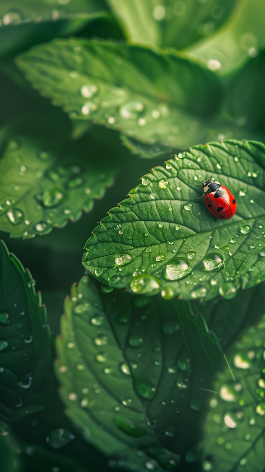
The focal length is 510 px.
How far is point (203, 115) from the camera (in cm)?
10.5
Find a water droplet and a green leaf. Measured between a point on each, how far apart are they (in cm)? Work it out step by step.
Water droplet: at (145, 284), depth ≈ 7.5 cm
Green leaf: at (126, 88), depth ≈ 10.0 cm
Offset in the image plane ≈ 3.6 cm
Depth offset = 10.0 − 7.5 = 2.5 cm
Total distance = √(offset in the image plane² + depth offset²) = √(3.6² + 2.5²) = 4.4 cm
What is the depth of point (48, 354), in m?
0.079
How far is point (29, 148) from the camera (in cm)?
10.1
